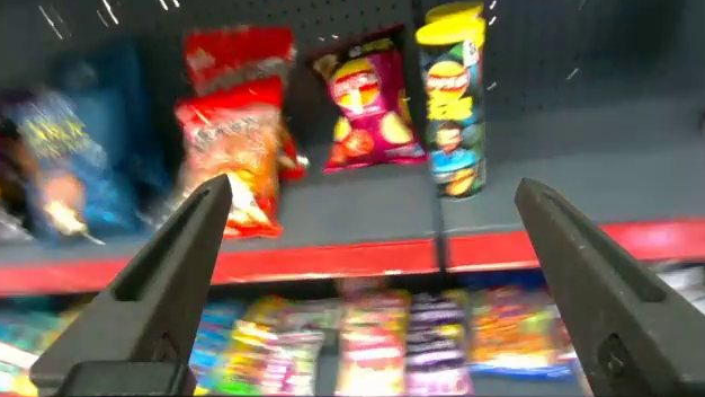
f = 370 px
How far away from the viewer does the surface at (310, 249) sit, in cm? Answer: 46.8
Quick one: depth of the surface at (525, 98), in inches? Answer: 24.7
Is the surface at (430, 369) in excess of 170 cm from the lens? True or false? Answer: False.
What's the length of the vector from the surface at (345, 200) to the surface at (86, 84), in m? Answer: 0.465
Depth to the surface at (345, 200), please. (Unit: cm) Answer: 54.2
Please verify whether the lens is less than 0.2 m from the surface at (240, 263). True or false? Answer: False.
